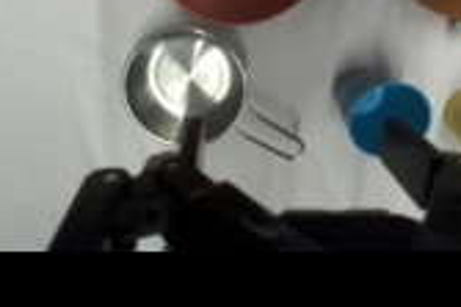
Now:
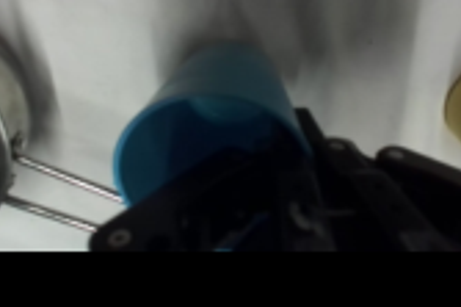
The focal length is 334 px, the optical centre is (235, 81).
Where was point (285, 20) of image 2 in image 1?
[370, 58]
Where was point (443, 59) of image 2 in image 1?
[444, 86]
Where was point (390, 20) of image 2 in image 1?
[420, 64]
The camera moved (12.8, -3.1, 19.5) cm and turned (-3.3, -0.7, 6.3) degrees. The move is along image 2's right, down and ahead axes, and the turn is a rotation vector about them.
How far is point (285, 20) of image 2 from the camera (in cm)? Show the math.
Match in image 1: (370, 58)
Lens distortion: small
Corrected for the turn = (370, 58) rotated by (3.3, 0.7, -6.3) degrees = (371, 23)
Disparity in x = 371 - 285 = 86 px
Pixels from centre = 371 - 235 = 136 px
Depth = (focal length * move right - pixels from centre * move ahead) / disparity = (334 * 12.8 - 136 * 19.5) / 86 = (4275.2 - 2652) / 86 = 1623.2 / 86 = 18.9 cm
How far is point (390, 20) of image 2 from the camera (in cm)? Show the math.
Match in image 1: (420, 64)
Lens distortion: small
Corrected for the turn = (420, 64) rotated by (3.3, 0.7, -6.3) degrees = (422, 24)
Disparity in x = 422 - 390 = 32 px
Pixels from centre = 422 - 235 = 187 px
Depth = (focal length * move right - pixels from centre * move ahead) / disparity = (334 * 12.8 - 187 * 19.5) / 32 = (4275.2 - 3646.5) / 32 = 628.7 / 32 = 19.6 cm
